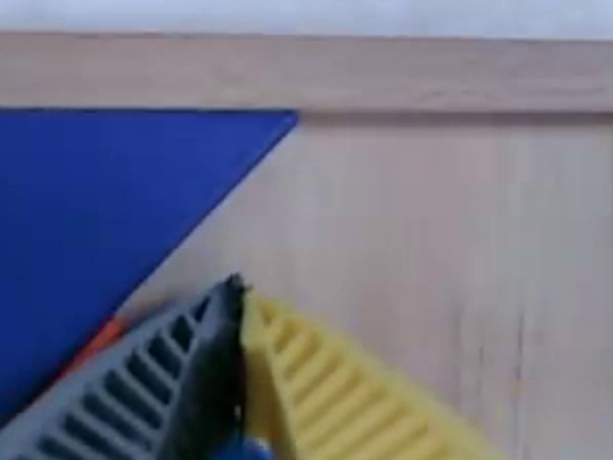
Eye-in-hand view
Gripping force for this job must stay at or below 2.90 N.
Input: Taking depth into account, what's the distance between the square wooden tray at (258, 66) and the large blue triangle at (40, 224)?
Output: About 35 mm
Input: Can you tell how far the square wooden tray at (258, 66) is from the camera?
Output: About 123 mm
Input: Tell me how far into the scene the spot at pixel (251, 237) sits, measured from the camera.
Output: About 130 mm
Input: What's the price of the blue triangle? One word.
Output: Unknown
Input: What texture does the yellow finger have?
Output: It has a row of raised ridges.
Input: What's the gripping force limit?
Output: The gripping force limit is 2.90 N.
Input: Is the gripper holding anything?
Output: Something blue is partly visible between the fingers at the bottom edge, but it's unclear whether they are gripping it.
